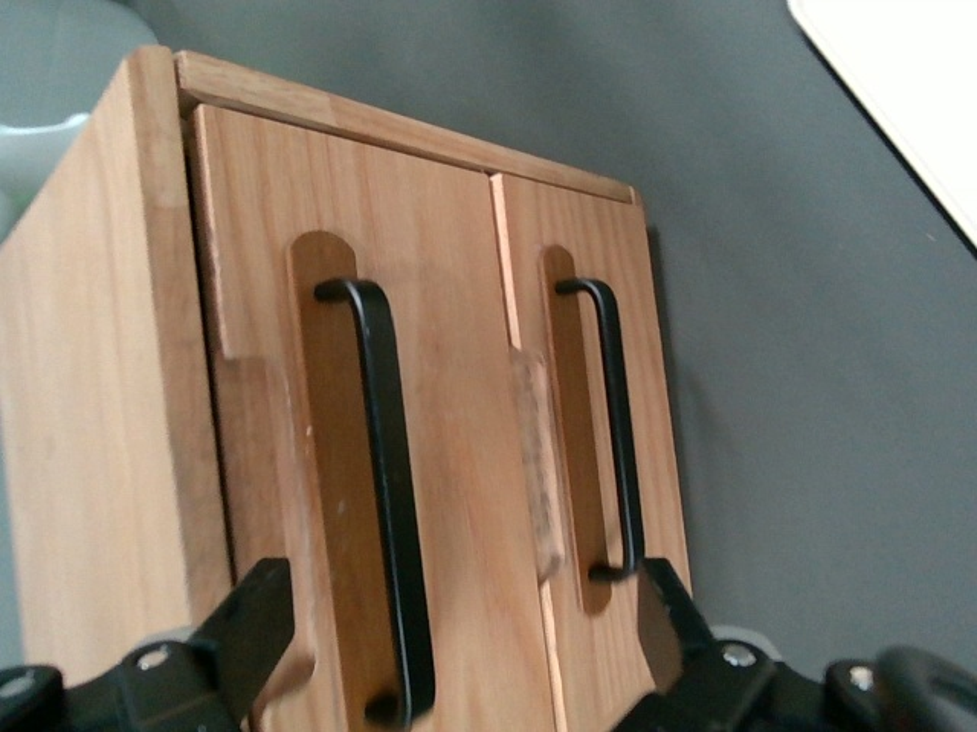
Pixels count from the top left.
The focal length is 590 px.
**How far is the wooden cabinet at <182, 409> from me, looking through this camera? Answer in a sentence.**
The depth is 19.3 cm.

